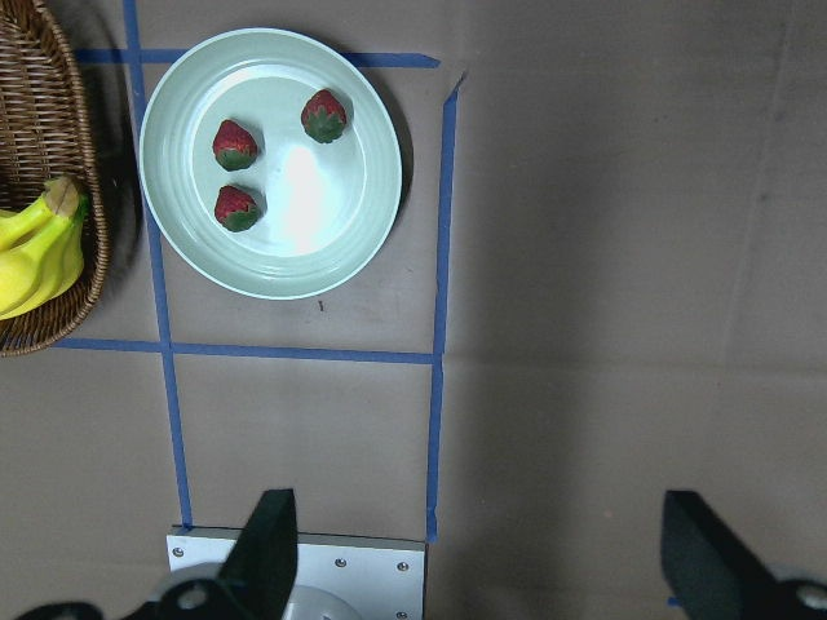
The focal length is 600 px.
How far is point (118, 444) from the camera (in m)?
0.575
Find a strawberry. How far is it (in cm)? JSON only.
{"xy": [323, 115], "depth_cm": 43.9}
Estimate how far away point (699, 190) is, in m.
0.469
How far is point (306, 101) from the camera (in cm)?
45.8
